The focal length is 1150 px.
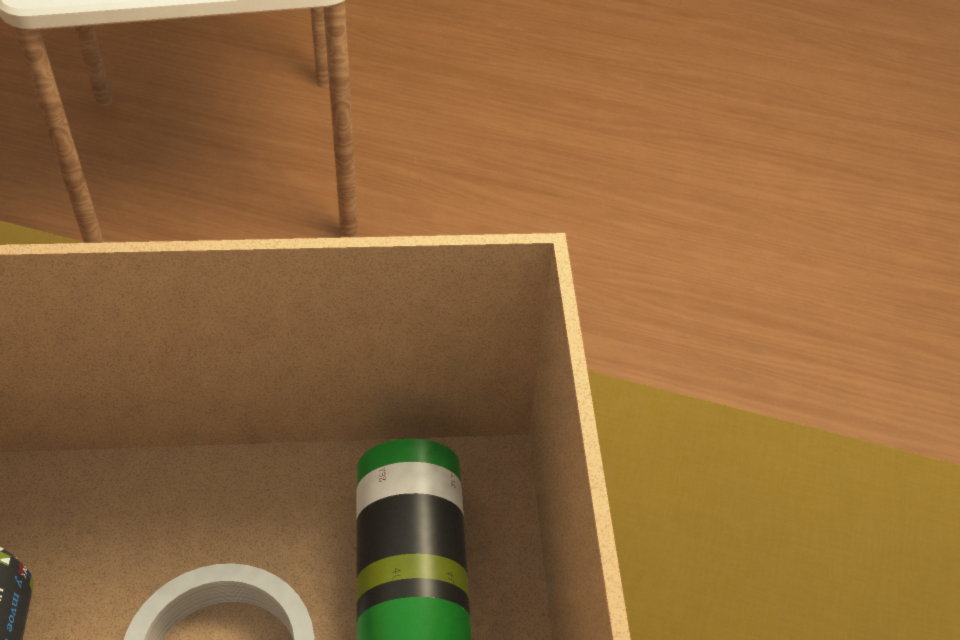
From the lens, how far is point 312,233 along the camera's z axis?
1.797 meters

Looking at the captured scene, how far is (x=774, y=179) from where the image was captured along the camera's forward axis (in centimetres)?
192.0

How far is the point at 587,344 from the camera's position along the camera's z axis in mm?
1675

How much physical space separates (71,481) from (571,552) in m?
0.306

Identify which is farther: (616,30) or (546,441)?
(616,30)

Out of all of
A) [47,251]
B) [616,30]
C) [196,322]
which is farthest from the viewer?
[616,30]

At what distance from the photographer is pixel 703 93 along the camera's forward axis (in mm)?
2060

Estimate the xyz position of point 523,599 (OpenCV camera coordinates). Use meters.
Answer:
(0.024, 0.152, 0.624)

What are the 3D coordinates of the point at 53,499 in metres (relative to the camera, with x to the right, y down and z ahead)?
(-0.243, 0.102, 0.652)

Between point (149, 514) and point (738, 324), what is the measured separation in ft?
3.977

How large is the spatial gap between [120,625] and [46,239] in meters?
0.303

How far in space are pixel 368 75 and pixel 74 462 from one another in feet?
4.863

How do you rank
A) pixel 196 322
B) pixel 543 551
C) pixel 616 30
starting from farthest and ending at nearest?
1. pixel 616 30
2. pixel 543 551
3. pixel 196 322

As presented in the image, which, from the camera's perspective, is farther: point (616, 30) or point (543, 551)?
point (616, 30)

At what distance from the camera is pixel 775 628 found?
624 mm

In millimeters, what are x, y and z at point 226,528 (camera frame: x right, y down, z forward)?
(-143, 117, 644)

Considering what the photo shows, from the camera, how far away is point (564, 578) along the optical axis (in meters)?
0.559

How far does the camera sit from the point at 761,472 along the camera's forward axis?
2.258 ft

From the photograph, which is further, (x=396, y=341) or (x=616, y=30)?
(x=616, y=30)

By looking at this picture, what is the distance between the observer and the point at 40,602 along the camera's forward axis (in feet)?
2.006

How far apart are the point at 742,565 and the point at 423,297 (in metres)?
0.239

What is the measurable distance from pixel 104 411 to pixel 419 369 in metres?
0.180

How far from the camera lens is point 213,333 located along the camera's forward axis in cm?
60.1
